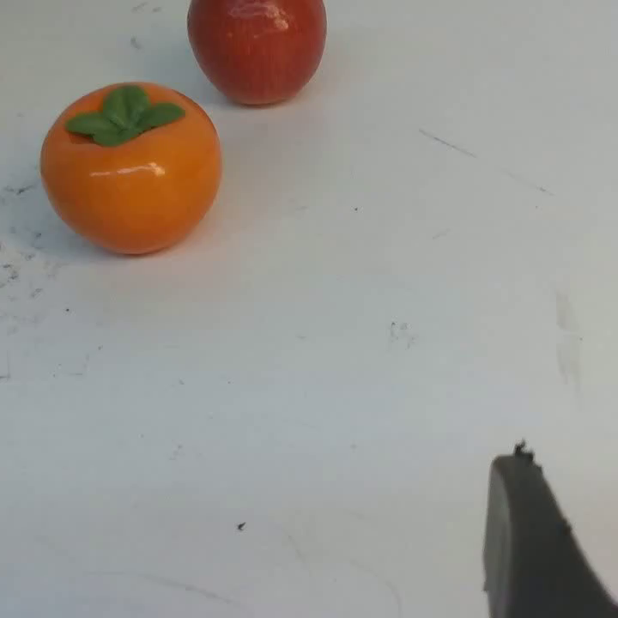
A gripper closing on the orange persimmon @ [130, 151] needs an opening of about 79 mm.
